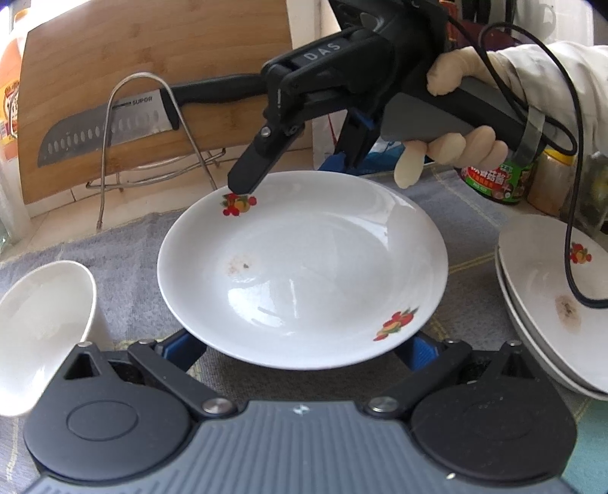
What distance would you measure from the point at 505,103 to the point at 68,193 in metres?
0.488

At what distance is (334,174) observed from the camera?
216mm

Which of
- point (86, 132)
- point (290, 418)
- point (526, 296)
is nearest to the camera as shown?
point (290, 418)

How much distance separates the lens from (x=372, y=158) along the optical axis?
0.309 metres

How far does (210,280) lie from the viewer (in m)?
0.167

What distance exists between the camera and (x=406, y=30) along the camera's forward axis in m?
0.107

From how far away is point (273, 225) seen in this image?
0.691ft

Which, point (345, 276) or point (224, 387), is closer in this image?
point (224, 387)

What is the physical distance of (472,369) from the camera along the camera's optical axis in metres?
0.081

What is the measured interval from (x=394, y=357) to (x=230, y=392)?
3.37 inches

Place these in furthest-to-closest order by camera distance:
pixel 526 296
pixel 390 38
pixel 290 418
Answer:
pixel 526 296 > pixel 390 38 > pixel 290 418

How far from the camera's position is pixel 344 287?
0.571ft

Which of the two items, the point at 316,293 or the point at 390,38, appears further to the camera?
the point at 316,293

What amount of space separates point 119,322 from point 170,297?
7.5cm

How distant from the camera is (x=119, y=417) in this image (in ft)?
0.157

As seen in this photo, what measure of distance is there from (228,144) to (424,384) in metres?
0.272

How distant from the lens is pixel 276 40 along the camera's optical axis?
0.812ft

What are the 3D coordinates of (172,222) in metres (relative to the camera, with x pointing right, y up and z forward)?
(-0.121, 0.026, 0.245)

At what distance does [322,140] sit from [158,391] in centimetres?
33.0

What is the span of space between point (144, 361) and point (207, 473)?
50 mm

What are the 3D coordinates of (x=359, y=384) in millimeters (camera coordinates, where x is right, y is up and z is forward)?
(28, -67, 130)

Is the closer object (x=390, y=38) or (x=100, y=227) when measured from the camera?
(x=390, y=38)

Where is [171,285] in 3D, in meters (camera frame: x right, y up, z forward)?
(-0.068, -0.018, 0.135)
